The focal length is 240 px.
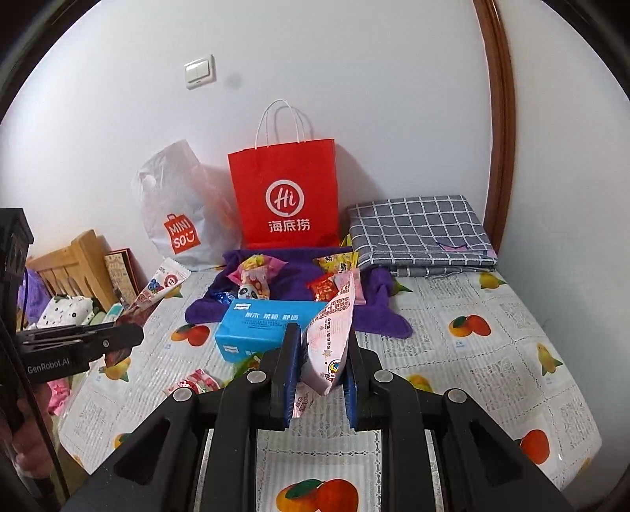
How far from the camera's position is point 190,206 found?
0.476 metres

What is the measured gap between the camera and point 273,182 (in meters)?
0.487

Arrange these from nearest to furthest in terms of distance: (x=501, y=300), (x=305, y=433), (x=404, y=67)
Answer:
(x=305, y=433), (x=501, y=300), (x=404, y=67)

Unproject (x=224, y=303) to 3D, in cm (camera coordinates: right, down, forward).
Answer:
(-17.1, 6.3, 40.7)

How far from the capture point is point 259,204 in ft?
1.699

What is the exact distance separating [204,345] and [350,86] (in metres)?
0.631

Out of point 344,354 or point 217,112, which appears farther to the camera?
point 217,112

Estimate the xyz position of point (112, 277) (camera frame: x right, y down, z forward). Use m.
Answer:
(-0.856, 0.036, 0.731)

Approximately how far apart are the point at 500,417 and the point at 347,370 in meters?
0.288

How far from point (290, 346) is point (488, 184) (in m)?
0.738

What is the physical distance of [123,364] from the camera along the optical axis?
31.0 cm

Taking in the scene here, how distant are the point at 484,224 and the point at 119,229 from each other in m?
1.268

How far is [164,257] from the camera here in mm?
554

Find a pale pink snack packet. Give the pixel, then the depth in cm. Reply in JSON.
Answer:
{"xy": [333, 327], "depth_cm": 9.9}

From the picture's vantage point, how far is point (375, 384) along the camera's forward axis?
7.2 cm

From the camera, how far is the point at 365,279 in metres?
0.477

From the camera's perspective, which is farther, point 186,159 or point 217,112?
point 217,112

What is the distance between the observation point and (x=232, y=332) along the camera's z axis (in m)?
0.311
